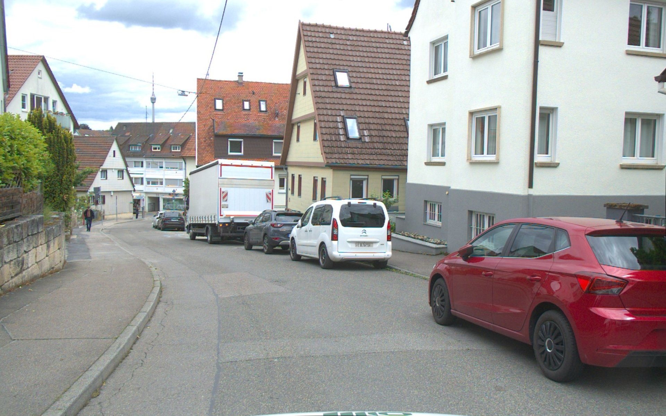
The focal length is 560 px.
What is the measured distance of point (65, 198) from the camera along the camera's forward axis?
2642 cm

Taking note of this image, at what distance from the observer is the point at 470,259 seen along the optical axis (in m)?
6.91

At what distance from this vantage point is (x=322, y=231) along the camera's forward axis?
1487cm

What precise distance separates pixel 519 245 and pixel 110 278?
9149mm

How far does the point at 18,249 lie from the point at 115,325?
3.82 meters

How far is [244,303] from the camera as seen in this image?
9.30m

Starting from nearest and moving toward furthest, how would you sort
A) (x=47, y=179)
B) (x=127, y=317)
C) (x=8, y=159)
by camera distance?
(x=127, y=317) < (x=8, y=159) < (x=47, y=179)

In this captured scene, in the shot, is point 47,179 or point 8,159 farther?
point 47,179

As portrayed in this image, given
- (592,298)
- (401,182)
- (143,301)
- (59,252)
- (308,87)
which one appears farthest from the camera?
(308,87)

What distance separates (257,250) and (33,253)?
41.0 feet

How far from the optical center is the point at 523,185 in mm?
13990

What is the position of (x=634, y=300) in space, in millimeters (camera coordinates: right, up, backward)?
(2444, -752, -4627)

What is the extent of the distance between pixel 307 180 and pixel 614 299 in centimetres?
2519

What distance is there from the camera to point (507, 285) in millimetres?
5986

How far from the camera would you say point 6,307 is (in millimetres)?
7908

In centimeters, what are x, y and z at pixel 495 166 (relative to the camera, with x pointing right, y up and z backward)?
(424, 98, -1512)

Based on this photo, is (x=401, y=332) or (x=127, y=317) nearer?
(x=401, y=332)

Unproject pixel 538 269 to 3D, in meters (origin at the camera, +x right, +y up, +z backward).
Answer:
(1.95, -0.60, -5.46)

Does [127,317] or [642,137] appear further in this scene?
[642,137]

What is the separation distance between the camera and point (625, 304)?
4.62m

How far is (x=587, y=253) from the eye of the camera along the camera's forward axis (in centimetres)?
500

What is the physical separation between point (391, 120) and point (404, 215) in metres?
4.68

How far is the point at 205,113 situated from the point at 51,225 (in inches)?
1358
